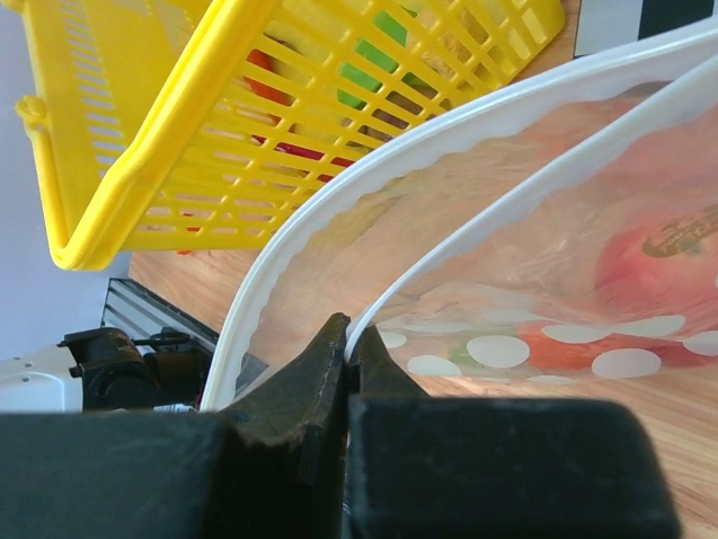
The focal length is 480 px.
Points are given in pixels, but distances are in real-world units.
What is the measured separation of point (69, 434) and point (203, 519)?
1.1 cm

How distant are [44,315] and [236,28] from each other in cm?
72.4

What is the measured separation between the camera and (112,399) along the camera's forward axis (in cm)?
48.6

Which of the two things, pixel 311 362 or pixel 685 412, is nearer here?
pixel 311 362

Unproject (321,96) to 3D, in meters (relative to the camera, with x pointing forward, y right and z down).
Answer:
(0.266, -0.020, -0.095)

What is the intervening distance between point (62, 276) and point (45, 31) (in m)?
0.460

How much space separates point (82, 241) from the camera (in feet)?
0.852

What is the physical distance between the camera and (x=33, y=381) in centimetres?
44.4

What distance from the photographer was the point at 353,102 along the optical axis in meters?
0.294

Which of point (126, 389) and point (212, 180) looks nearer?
point (212, 180)

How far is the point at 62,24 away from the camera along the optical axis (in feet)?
1.349

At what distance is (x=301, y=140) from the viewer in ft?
0.931

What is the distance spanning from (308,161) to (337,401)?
22.9cm

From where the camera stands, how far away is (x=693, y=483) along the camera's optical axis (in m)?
0.268

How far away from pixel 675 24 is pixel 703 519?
27.7cm

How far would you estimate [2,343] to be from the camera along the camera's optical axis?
28.20 inches

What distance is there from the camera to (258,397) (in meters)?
0.085

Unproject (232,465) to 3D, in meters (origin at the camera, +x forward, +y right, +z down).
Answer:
(0.041, -0.011, 0.016)

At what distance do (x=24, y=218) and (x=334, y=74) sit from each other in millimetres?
640

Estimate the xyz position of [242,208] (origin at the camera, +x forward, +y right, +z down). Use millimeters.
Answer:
(306, -73, -39)

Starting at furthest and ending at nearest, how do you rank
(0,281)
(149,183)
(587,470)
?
(0,281) > (149,183) > (587,470)

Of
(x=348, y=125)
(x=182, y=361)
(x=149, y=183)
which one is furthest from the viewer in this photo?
(x=182, y=361)

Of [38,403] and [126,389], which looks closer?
[38,403]
